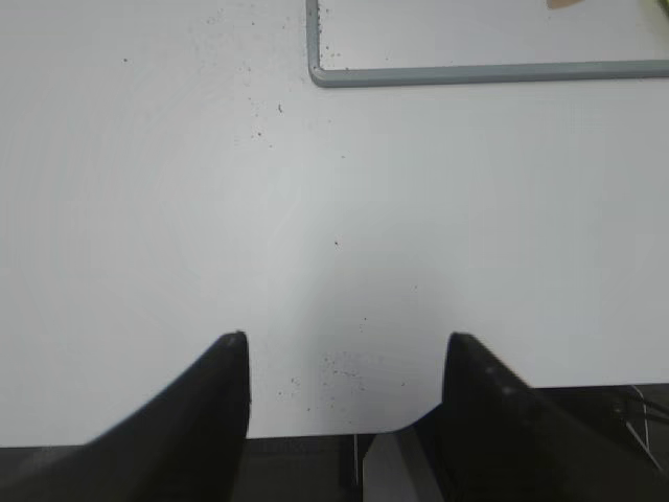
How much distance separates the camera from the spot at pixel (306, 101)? 34.2cm
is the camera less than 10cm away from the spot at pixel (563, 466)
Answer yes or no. Yes
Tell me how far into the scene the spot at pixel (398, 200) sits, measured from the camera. 33.5cm
